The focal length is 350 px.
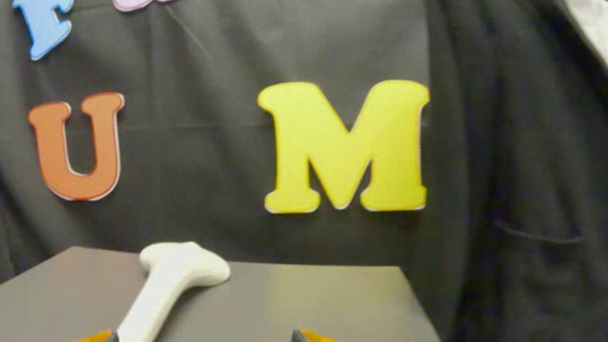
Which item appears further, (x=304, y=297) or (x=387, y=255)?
(x=387, y=255)

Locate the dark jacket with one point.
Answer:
(543, 182)

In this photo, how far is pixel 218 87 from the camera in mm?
714

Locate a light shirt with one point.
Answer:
[592,23]

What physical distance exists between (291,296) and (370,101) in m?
0.505

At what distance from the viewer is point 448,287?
0.327m

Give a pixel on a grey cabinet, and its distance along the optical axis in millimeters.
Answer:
[271,334], 300 millimeters

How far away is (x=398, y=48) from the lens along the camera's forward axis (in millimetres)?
720

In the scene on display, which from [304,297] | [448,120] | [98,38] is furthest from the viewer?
[98,38]

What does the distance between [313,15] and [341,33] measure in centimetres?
7.5

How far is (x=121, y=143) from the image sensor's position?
713 millimetres

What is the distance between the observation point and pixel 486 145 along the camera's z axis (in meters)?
0.303

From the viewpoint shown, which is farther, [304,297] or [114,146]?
[114,146]

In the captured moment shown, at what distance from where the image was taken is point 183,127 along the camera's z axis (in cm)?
72.3

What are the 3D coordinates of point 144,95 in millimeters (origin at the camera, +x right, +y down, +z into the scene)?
(-343, -198, 708)

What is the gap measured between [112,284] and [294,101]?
0.535 meters

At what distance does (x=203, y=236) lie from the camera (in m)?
0.750

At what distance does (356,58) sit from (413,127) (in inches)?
8.07

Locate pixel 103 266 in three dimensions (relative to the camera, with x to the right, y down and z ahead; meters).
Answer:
(-0.274, 0.153, 0.416)

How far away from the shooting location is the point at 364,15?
719 millimetres
